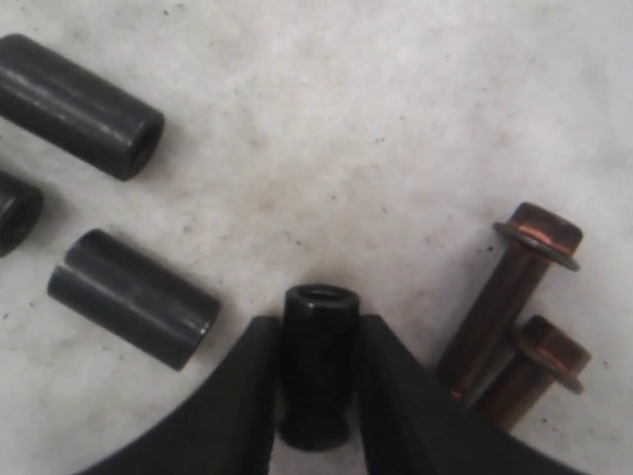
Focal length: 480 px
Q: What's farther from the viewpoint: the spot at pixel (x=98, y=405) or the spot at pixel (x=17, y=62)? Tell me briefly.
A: The spot at pixel (x=98, y=405) is the farther one.
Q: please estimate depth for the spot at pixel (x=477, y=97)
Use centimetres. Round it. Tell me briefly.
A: About 12 cm.
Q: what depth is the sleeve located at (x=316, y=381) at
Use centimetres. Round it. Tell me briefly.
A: 11 cm.
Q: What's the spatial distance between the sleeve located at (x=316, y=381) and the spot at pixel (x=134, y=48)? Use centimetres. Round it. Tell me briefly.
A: approx 9 cm
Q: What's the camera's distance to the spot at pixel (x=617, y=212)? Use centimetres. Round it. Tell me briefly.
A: It's about 12 cm away.
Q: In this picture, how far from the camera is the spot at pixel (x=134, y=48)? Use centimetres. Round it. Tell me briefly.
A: Roughly 11 cm.
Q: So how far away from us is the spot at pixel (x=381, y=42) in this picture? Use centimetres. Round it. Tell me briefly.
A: Somewhere near 12 cm.
